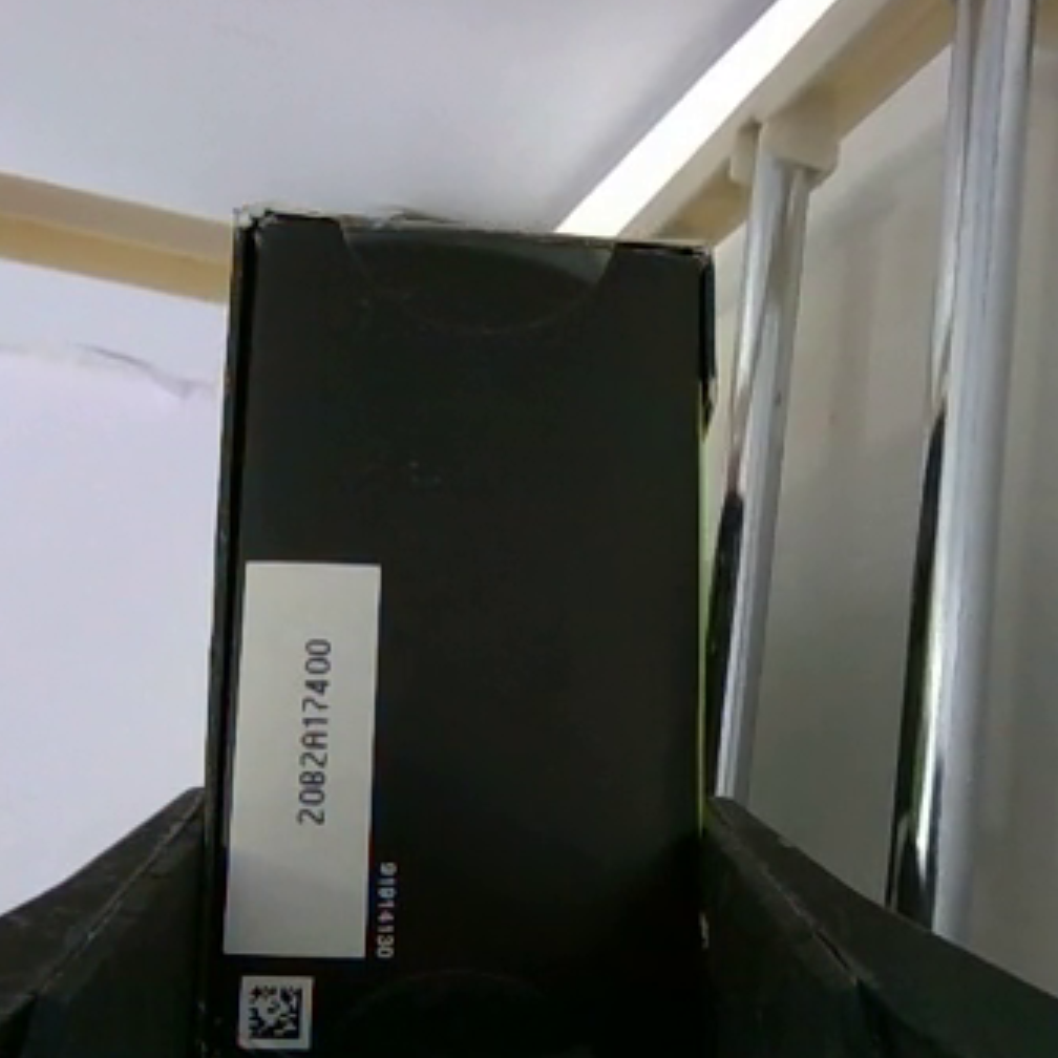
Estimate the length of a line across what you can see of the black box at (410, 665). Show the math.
Physical span ≈ 4.9 cm
Endpoints: (216, 663), (697, 668)
Span in the image = √((697 - 216)² + (668 - 663)²) = 481 px
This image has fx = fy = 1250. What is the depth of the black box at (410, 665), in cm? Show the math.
Distance = focal length · physical span / span in the image = 1250 · 4.9 / 481 = 12.7 cm
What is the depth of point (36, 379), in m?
0.755
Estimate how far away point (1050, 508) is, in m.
0.171
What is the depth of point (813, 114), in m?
0.206
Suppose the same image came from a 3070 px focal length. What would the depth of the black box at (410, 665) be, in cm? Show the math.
Distance = focal length · physical span / span in the image = 3070 · 4.9 / 481 = 31.3 cm
